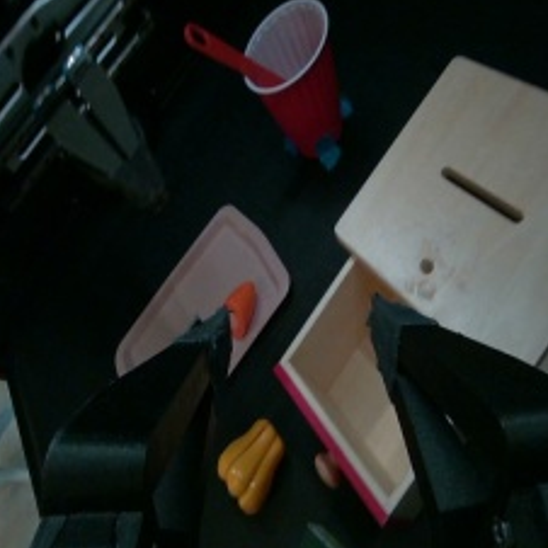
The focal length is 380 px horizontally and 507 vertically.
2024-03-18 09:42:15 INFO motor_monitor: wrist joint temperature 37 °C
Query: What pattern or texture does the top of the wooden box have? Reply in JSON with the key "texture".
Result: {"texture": "wood grain"}
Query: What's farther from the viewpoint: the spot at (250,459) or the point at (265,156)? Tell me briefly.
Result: The point at (265,156) is deeper.
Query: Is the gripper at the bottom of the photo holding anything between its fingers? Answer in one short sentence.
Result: No, the gripper's fingers are open and nothing is held between them.
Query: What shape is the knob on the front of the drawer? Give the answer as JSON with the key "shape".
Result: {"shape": "round"}
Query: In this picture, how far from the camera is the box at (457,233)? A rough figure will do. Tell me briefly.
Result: Close to 0.26 m.
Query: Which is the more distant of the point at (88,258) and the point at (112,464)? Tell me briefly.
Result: The point at (88,258) is the more distant one.
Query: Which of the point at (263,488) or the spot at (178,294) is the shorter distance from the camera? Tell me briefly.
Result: The point at (263,488) is closer to the camera.
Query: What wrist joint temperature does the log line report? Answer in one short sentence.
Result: The log line reports a wrist joint temperature of 37 °C.
